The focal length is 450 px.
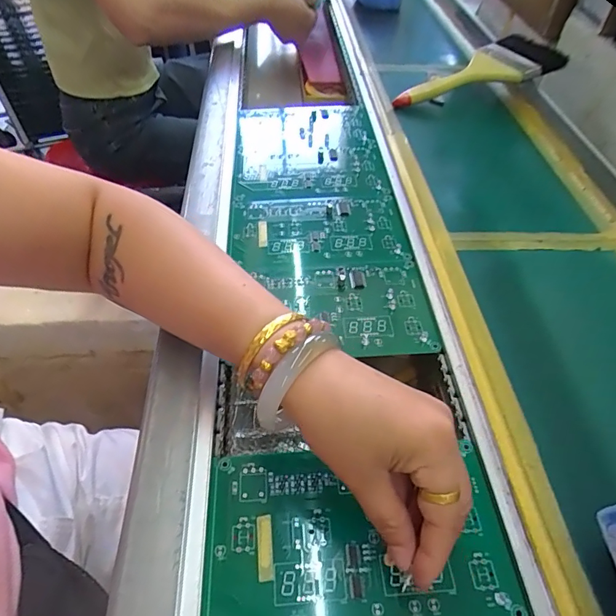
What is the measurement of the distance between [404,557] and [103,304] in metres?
0.56

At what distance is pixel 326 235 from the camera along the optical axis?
0.43 metres

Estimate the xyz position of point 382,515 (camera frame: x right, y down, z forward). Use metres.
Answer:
(0.036, 0.102, 0.220)

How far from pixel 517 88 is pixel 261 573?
1.979ft

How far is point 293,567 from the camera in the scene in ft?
0.82

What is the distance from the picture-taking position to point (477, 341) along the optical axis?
0.33 metres

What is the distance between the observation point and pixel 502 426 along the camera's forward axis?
0.29m

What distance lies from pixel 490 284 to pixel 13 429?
0.47 metres

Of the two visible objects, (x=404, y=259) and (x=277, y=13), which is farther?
(x=277, y=13)

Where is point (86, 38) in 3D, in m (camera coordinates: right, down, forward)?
(-0.426, -0.518, 0.860)

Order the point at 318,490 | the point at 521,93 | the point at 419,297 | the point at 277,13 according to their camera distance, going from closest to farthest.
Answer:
the point at 318,490 < the point at 419,297 < the point at 521,93 < the point at 277,13

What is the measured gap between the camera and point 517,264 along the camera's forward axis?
39.3 centimetres

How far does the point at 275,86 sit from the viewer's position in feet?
3.98

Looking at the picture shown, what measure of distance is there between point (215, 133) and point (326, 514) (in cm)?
48.6

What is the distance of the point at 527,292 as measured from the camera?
393mm

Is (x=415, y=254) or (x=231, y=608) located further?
(x=415, y=254)

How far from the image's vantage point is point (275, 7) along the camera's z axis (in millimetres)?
788

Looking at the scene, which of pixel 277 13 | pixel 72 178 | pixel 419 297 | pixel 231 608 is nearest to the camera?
pixel 231 608

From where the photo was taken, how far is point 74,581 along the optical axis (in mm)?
326

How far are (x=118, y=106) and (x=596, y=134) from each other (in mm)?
867

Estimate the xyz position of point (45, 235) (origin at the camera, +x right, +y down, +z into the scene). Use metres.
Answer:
(-0.170, -0.047, 0.290)

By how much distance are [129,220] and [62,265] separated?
57 millimetres
